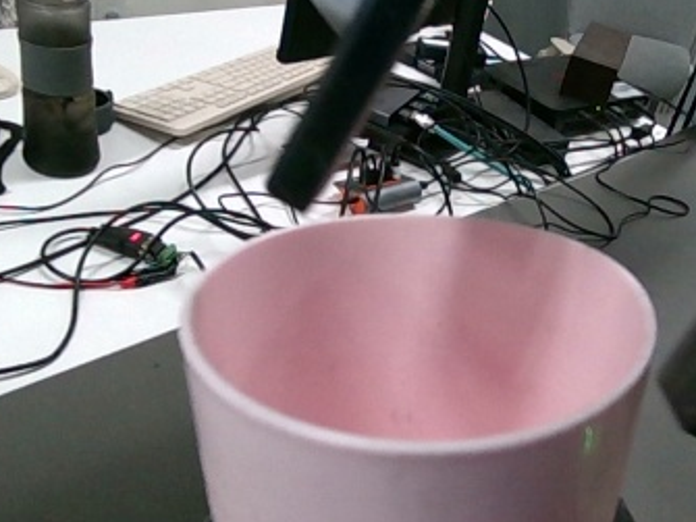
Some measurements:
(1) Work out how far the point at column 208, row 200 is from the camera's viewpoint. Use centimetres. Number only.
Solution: 95.6
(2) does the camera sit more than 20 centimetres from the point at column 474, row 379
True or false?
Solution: false
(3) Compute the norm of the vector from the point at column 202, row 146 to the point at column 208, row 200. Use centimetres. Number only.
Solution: 12.6
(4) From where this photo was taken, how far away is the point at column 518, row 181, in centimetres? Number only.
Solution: 107.4
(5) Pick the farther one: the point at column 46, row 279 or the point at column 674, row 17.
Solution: point at column 674, row 17
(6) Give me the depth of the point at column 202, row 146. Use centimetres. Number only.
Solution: 105.4
